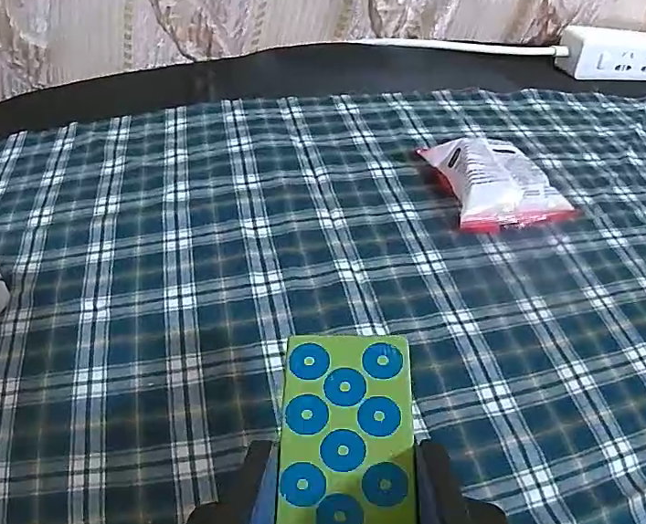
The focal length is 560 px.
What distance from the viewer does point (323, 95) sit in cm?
38.9

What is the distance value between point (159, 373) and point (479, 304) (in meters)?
0.14

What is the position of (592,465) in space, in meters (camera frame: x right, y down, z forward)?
(0.099, 0.074, 0.180)

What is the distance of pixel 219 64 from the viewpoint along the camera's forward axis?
0.42 meters

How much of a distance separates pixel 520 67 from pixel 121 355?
1.337 ft

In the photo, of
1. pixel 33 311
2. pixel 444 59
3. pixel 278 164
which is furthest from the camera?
pixel 444 59

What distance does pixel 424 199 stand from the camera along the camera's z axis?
299 millimetres

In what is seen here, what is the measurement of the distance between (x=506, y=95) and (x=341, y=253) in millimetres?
239

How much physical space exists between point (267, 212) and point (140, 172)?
0.281 ft

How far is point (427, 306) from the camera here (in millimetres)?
239

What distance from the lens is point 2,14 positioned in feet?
1.09

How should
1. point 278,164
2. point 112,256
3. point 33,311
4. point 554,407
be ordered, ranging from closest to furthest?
1. point 554,407
2. point 33,311
3. point 112,256
4. point 278,164

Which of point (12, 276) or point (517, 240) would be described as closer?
point (12, 276)

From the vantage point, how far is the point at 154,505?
166mm

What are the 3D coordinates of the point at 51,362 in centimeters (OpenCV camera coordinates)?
(-11.1, 3.9, 20.9)

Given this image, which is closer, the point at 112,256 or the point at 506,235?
the point at 112,256

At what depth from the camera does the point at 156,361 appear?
0.21m

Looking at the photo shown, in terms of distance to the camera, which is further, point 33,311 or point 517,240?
point 517,240

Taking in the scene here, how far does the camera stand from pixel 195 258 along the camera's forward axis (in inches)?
10.12

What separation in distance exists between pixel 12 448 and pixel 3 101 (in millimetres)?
319

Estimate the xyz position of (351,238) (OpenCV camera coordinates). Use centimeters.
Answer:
(1.4, -1.1, 27.1)

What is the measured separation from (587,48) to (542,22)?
0.05m

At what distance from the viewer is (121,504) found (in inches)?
6.51
